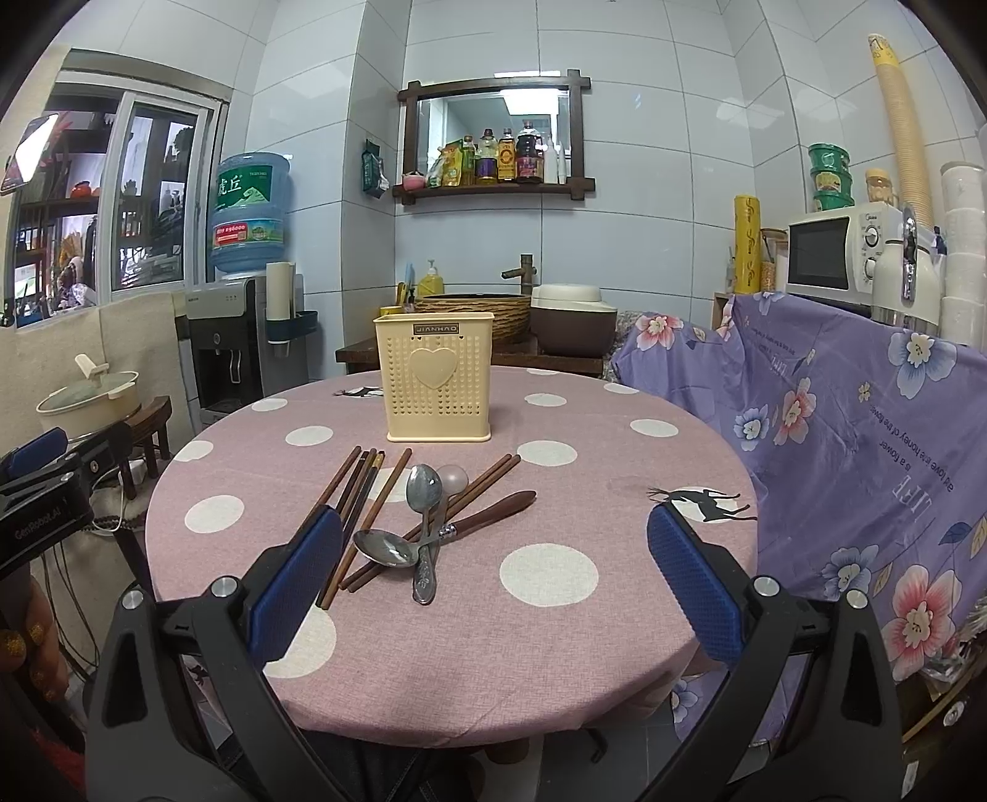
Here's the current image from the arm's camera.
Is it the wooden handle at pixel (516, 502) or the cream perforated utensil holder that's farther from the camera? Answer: the cream perforated utensil holder
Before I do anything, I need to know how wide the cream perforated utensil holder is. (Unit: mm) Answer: roughly 131 millimeters
